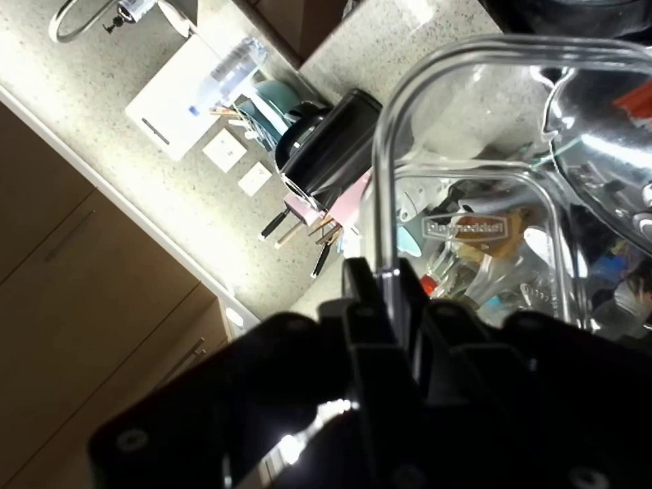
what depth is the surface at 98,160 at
That's 170.1 centimeters.
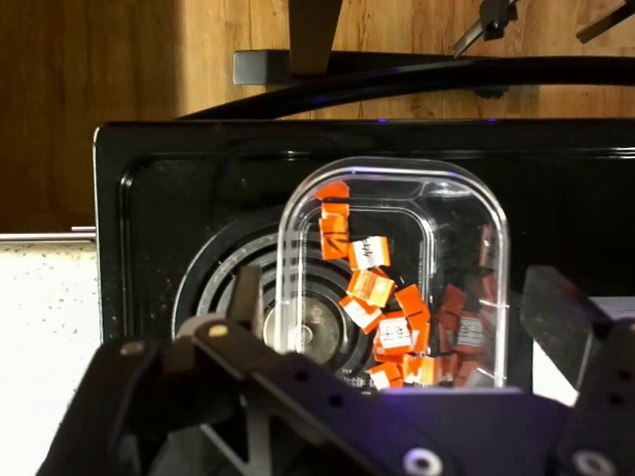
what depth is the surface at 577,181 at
That's 36.0 centimeters.
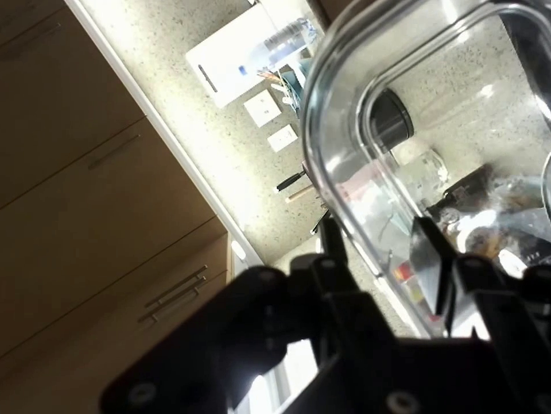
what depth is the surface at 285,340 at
That's 12.1 centimeters.
